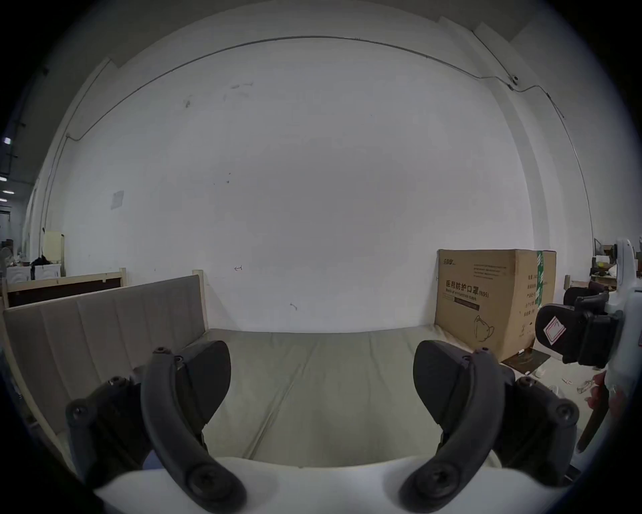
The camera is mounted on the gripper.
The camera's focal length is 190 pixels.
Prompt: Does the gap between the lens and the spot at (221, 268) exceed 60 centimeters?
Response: Yes

